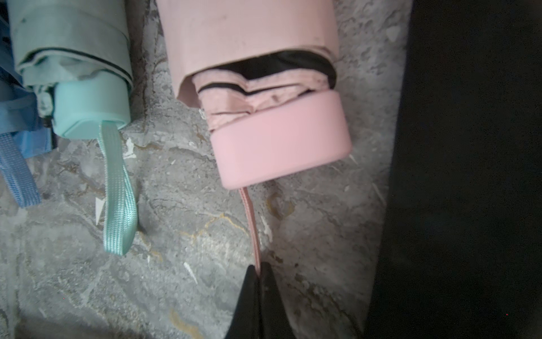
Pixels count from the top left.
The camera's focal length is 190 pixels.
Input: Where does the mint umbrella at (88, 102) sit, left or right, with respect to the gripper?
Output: left
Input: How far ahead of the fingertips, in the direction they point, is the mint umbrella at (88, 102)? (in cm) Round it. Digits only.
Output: 4
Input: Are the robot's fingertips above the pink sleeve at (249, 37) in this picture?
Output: No.
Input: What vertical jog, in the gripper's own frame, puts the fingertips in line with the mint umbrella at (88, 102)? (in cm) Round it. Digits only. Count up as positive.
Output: 7
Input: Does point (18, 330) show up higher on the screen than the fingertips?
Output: No.
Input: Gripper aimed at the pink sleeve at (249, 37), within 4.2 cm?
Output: No.
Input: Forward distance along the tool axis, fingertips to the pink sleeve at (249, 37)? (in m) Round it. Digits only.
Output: 0.01
